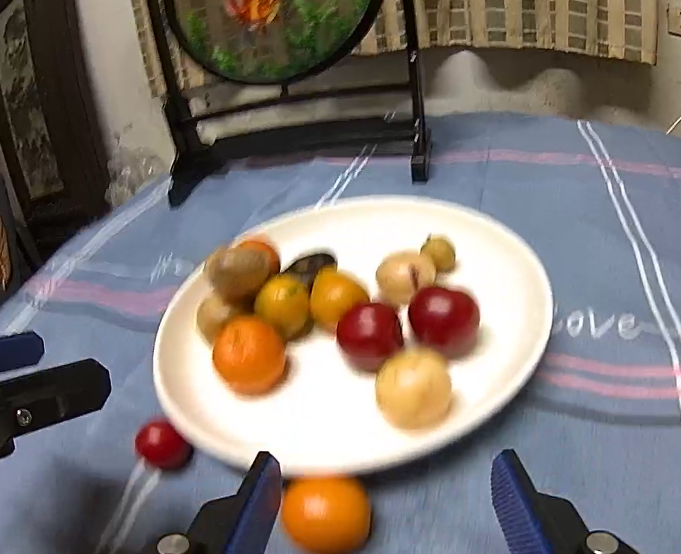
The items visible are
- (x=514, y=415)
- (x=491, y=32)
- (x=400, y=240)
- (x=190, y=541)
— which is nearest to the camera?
(x=190, y=541)

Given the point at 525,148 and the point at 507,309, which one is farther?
the point at 525,148

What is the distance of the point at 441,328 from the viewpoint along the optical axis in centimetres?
22.8

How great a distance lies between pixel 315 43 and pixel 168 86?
225mm

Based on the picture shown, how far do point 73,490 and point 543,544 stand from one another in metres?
0.273

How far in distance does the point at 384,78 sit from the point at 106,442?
109.3 centimetres

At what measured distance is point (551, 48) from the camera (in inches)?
34.01

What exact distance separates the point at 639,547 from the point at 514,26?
103.9cm

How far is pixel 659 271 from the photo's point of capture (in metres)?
0.266

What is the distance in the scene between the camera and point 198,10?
1.601 ft

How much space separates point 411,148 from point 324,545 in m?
0.535

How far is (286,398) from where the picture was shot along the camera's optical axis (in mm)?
245

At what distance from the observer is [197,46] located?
0.518 meters

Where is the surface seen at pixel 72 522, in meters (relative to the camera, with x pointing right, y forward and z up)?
(-0.169, 0.195, -0.137)

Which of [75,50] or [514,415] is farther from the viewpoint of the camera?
[75,50]

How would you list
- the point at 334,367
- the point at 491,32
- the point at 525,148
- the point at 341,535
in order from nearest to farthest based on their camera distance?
the point at 341,535, the point at 334,367, the point at 525,148, the point at 491,32

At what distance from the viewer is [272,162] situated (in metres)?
0.602

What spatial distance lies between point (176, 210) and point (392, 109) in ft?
2.561

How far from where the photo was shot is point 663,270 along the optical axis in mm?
267

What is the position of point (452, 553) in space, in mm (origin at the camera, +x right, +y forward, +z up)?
(46, 153, -117)

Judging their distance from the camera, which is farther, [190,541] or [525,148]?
[525,148]

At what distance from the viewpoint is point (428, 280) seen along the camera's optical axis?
0.914 feet

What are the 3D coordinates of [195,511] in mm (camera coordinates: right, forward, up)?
(-80, 195, -118)
